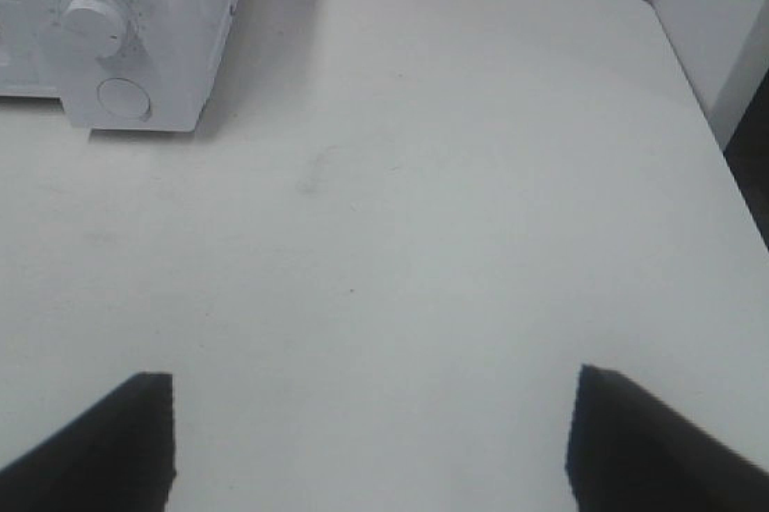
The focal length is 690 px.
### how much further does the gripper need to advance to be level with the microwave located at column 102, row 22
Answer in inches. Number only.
13.9

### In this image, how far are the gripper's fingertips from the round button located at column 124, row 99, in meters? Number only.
0.433

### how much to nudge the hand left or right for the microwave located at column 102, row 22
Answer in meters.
left by 0.160

